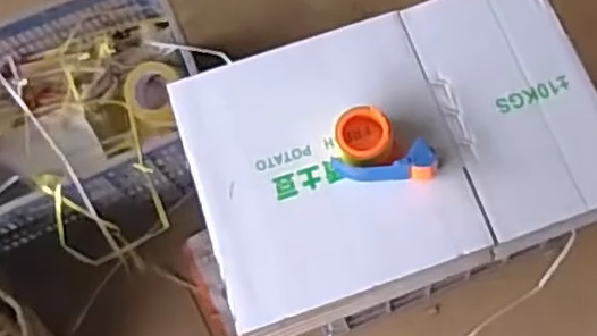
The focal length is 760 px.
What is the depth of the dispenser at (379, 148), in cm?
112.9
